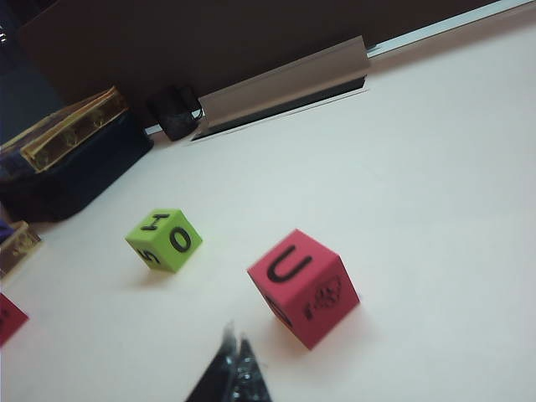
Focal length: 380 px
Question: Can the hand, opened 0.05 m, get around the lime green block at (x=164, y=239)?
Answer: No

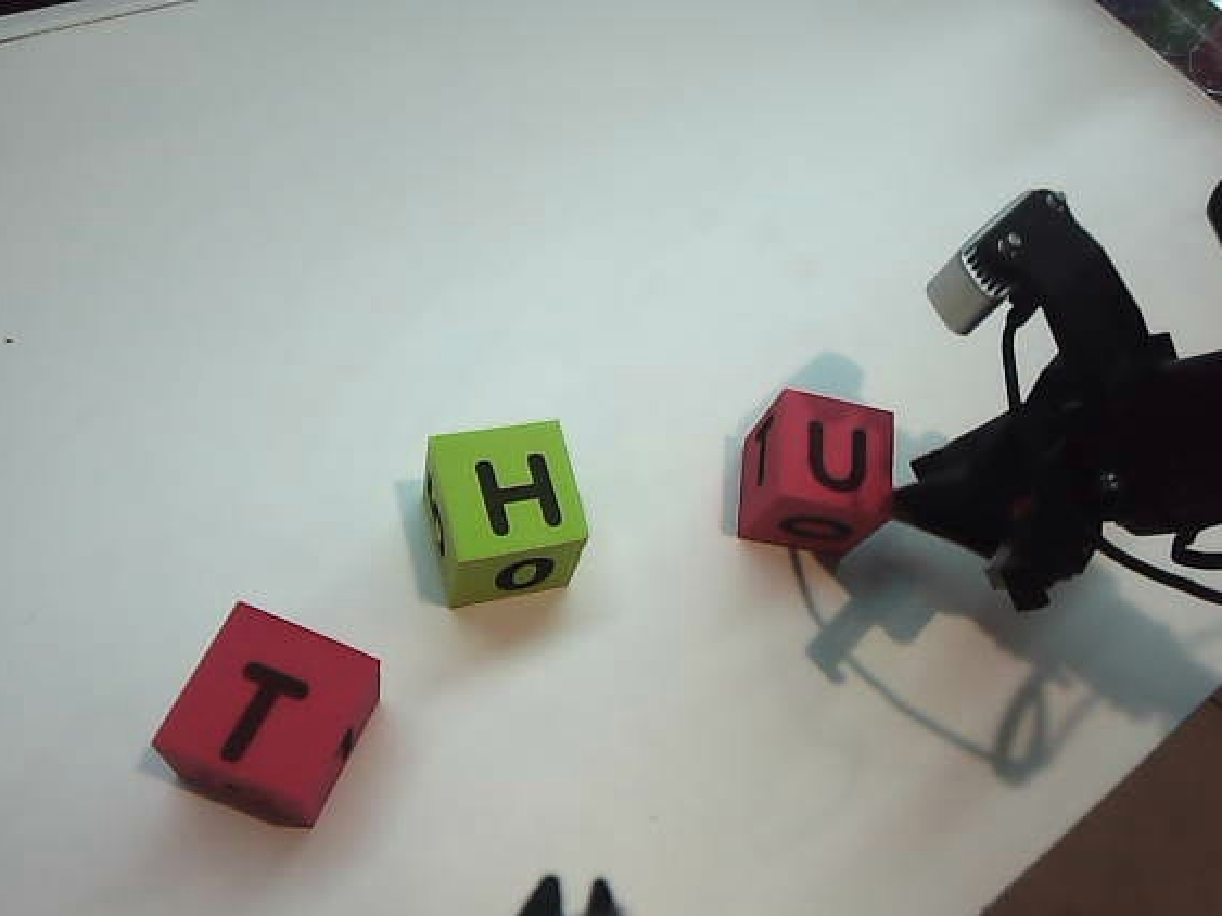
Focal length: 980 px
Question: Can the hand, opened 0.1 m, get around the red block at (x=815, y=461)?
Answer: Yes

